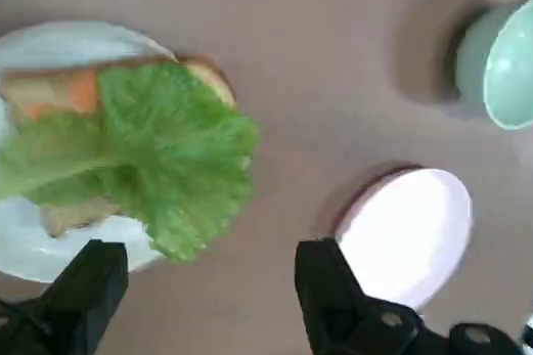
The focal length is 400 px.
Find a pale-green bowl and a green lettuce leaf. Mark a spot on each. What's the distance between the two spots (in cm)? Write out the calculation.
Pale-green bowl: at (509, 54), depth ~ 39.3 cm
Green lettuce leaf: at (165, 149), depth ~ 24.6 cm
Difference in the image plane ~ 32.8 cm
Depth difference = 39.3 - 24.6 = 14.7 cm
Straight-line distance = sqrt(difference in the image plane**2 + depth difference**2) = sqrt(32.8**2 + 14.7**2) = 35.9 cm
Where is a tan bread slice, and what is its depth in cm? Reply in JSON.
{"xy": [21, 88], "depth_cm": 23.2}
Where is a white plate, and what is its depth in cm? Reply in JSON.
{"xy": [3, 233], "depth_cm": 26.6}
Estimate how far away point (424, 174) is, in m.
0.401
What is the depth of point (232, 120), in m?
0.256
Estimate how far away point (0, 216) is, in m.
0.264
